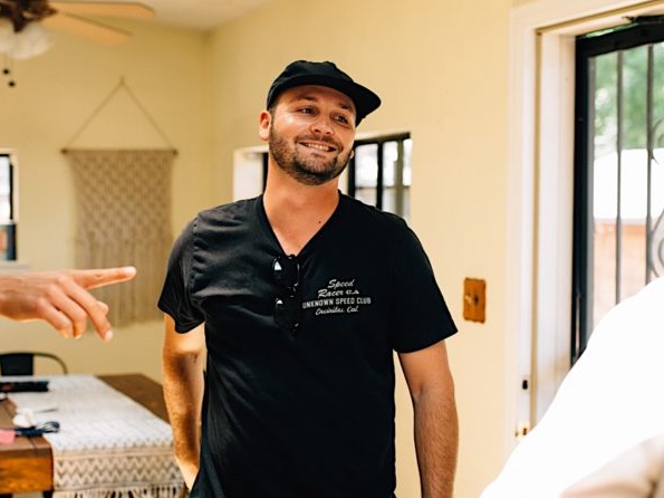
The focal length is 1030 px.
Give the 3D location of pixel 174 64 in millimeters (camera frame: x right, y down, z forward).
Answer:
(-1000, -1173, 6503)

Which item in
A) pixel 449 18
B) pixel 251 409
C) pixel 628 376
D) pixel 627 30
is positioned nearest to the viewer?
pixel 628 376

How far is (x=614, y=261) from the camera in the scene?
3.22 metres

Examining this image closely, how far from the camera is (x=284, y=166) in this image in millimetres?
2170

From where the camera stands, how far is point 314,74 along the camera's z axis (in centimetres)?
216

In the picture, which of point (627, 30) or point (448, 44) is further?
point (448, 44)

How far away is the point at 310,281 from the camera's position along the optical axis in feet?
6.81

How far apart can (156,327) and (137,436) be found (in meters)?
2.90

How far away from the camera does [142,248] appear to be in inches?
251

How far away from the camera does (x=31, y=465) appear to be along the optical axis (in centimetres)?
342

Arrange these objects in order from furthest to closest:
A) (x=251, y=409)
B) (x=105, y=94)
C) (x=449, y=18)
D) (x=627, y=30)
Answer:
(x=105, y=94), (x=449, y=18), (x=627, y=30), (x=251, y=409)

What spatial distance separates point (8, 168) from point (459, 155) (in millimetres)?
3563

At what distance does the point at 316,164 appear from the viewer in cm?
214

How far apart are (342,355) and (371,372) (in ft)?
0.24

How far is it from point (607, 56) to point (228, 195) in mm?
3231

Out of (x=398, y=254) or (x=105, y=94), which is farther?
(x=105, y=94)

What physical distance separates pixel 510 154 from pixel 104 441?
169 cm

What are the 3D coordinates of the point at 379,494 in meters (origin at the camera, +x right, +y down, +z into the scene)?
(0.10, 0.49, 2.05)

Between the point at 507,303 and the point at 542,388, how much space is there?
295 millimetres

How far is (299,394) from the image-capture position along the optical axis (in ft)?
6.65

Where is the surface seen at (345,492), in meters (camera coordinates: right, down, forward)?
(0.03, 0.48, 2.01)

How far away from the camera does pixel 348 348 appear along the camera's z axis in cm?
205

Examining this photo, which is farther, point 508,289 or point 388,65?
point 388,65
